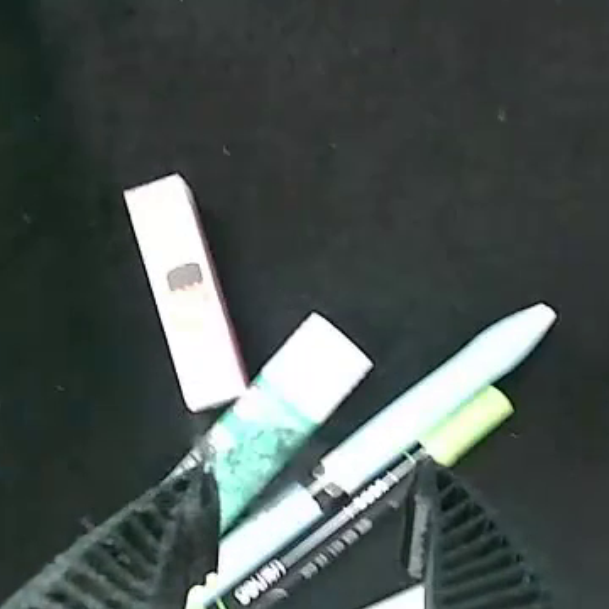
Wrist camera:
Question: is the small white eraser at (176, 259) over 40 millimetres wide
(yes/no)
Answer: No.

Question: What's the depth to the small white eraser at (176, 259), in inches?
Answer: 8.1 inches.

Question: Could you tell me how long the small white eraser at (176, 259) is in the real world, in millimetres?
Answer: 63 millimetres.

